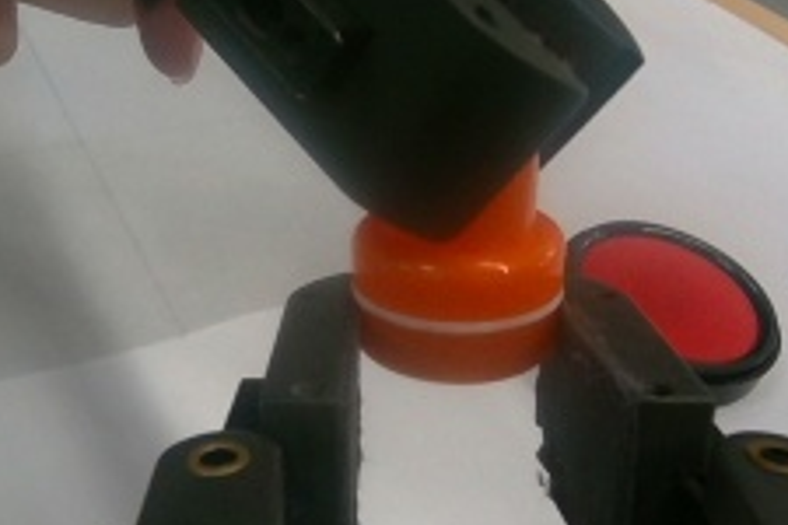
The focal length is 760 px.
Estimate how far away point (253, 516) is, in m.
0.060
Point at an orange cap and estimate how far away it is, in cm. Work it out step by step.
Pixel: (460, 295)
Edges: (362, 320), (562, 253)
Span in the image = √((562 − 362)² + (320 − 253)²) = 211 px
True span ≈ 2.2 cm
Distance from the camera = focal length × true span / span in the image = 760 × 2.2 / 211 = 7.9 cm
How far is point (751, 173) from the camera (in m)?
0.317
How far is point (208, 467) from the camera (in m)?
0.069
